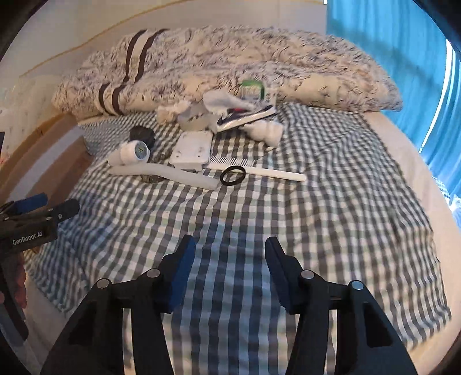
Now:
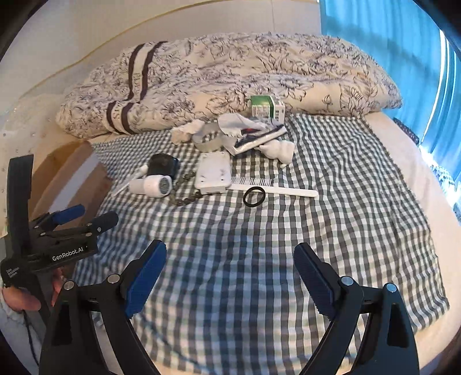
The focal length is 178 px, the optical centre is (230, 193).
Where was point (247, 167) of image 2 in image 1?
[230, 148]
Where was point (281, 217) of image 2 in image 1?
[261, 201]
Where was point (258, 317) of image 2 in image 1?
[221, 317]
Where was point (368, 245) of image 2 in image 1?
[363, 241]
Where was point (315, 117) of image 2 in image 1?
[310, 107]
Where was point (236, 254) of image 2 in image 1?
[203, 238]
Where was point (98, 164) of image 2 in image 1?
[79, 138]
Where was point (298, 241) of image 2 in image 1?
[279, 229]
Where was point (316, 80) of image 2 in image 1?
[313, 71]
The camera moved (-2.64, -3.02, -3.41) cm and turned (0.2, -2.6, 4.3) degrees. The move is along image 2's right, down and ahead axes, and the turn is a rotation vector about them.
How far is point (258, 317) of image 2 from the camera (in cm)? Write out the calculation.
Match in image 1: (221, 317)
Lens distortion: too large to triangulate
Depth by eye ≈ 17.0 cm
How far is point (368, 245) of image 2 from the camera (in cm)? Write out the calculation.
Match in image 1: (363, 241)
Lens distortion: too large to triangulate
Depth by eye ≈ 19.4 cm
